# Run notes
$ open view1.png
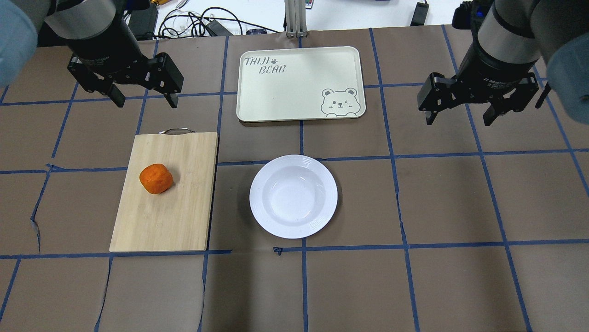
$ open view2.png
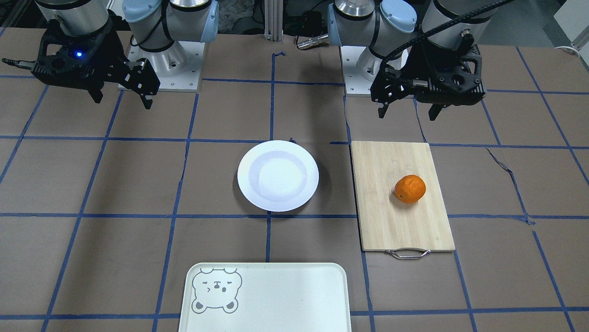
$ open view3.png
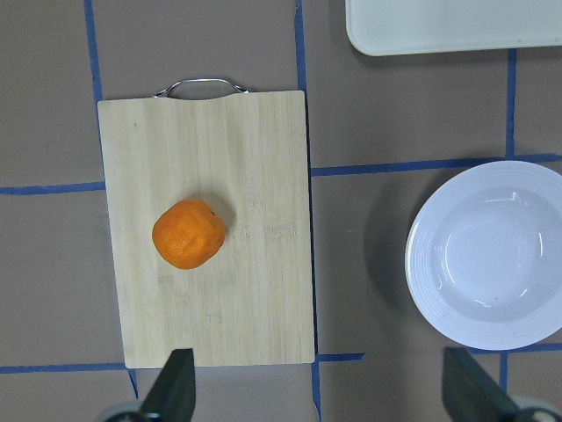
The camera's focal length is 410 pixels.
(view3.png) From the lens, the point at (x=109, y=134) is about 46.9 cm away.
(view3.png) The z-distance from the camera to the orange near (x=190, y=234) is 41.7 cm.
